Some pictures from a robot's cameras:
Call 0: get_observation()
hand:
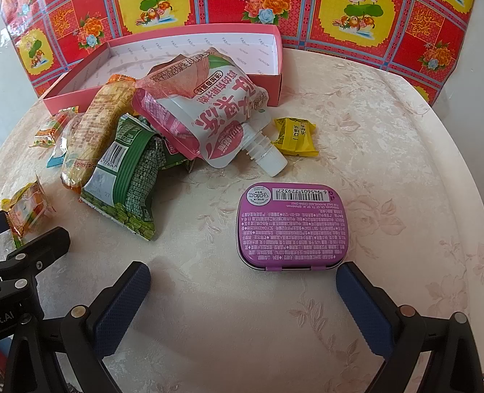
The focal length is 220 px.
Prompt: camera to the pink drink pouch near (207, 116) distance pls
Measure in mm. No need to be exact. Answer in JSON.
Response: {"estimate_mm": 107}

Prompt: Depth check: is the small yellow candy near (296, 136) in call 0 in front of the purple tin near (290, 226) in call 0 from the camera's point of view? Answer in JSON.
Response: {"estimate": false}

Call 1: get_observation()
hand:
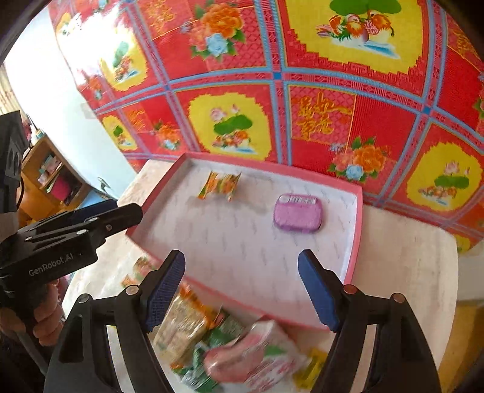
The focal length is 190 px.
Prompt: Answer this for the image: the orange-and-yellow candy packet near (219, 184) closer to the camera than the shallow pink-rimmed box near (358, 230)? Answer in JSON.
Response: {"estimate": false}

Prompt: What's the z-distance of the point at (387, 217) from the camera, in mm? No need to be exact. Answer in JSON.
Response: {"estimate_mm": 199}

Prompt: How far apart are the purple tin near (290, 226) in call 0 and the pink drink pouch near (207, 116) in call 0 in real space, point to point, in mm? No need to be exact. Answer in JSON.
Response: {"estimate_mm": 69}

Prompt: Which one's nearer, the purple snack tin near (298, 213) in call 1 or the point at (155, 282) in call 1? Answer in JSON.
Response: {"estimate": "point at (155, 282) in call 1"}

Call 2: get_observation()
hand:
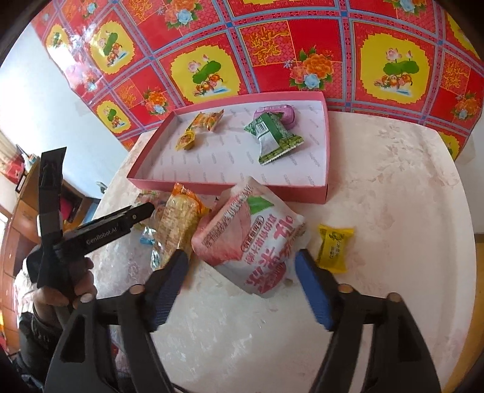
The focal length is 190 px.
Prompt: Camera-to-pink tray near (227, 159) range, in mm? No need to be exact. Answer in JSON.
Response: {"estimate_mm": 242}

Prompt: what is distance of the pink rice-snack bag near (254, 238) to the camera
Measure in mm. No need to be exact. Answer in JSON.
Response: {"estimate_mm": 126}

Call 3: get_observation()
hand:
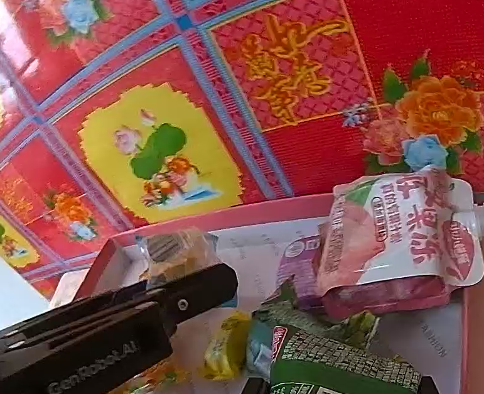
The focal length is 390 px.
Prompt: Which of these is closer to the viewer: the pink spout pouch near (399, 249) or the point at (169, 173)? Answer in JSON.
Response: {"estimate": "pink spout pouch near (399, 249)"}

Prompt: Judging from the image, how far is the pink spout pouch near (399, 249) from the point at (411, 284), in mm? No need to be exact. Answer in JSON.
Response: {"estimate_mm": 15}

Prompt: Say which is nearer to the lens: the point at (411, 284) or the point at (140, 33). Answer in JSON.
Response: {"estimate": "point at (411, 284)"}

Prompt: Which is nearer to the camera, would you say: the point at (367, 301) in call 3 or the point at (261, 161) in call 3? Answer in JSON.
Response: {"estimate": "point at (367, 301) in call 3"}

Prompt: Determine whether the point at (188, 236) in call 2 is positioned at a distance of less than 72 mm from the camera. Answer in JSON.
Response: {"estimate": false}

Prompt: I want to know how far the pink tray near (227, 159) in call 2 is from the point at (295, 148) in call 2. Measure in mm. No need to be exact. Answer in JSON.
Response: {"estimate_mm": 90}

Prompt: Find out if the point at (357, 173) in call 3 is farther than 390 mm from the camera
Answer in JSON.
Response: {"estimate": false}

